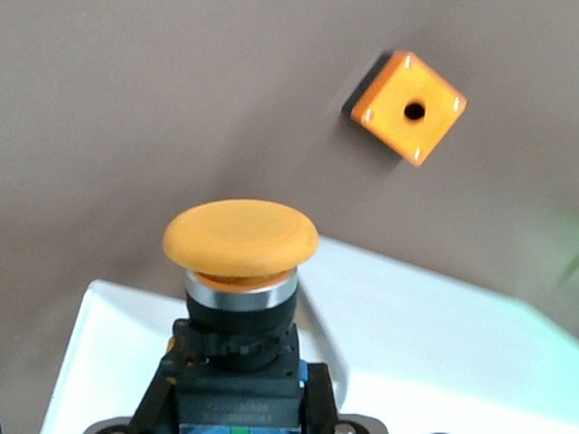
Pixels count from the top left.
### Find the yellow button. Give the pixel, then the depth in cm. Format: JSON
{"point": [242, 242], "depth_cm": 13}

